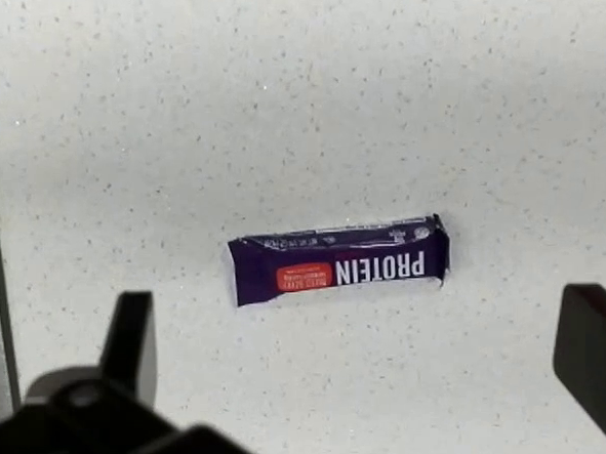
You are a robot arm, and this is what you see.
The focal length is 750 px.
### What's the distance to the spot at x=492, y=270 from the camera position?
Roughly 52.2 centimetres

### Measure the straight-line distance from the spot at x=417, y=347 to the spot at x=135, y=104.
Roughly 25.9 centimetres

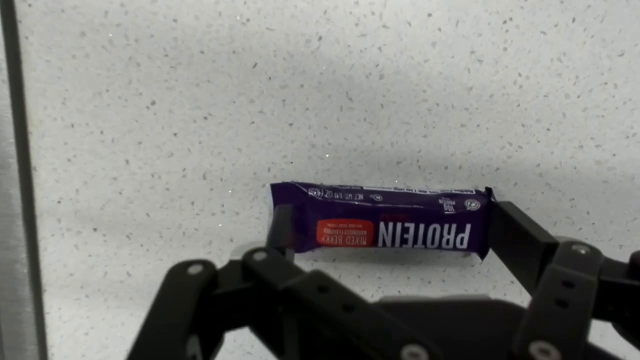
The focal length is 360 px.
### What's the distance to the spot at x=16, y=109 from the camera position?
Roughly 21.4 centimetres

### Measure the straight-line distance from the spot at x=183, y=204 to the spot at x=399, y=149.
Roughly 14.2 centimetres

